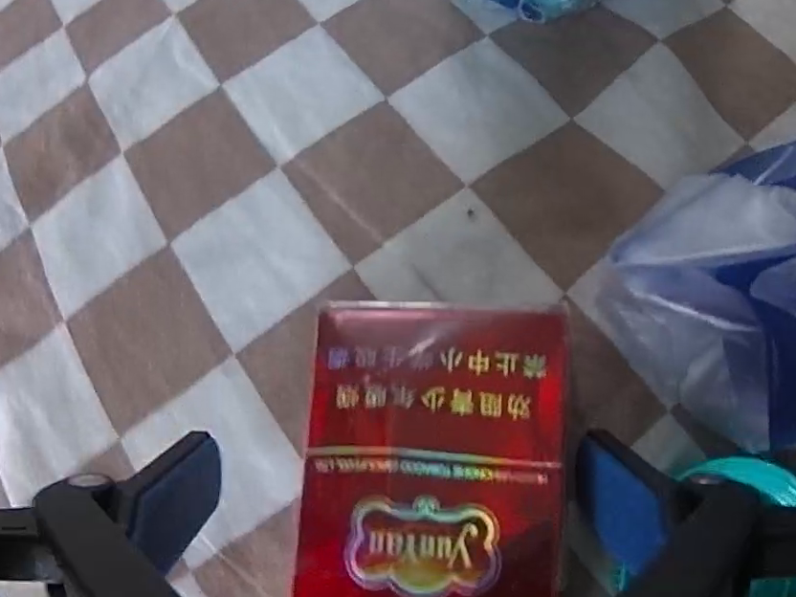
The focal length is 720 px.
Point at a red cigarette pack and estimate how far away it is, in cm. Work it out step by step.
Pixel: (434, 459)
Opposite edges: (305, 470), (563, 480)
Apparent span = √((563 − 305)² + (480 − 470)²) = 258 px
True span ≈ 5.1 cm
Distance from the camera = focal length × true span ÷ apparent span = 720 × 5.1 ÷ 258 = 14.2 cm
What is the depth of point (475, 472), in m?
0.133
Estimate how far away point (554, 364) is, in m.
0.141
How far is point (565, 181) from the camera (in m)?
0.184
